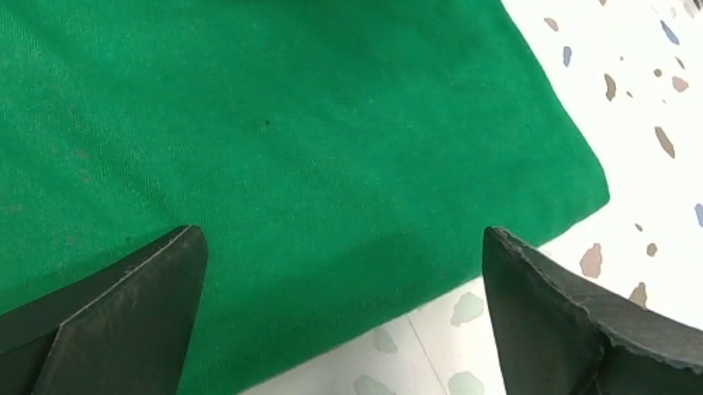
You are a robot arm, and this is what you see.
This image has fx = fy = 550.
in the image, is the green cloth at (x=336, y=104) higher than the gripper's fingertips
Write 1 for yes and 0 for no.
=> 1
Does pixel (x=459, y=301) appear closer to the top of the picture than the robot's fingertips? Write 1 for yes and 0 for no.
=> 0
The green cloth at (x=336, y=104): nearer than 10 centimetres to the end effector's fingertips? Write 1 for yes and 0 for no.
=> 1
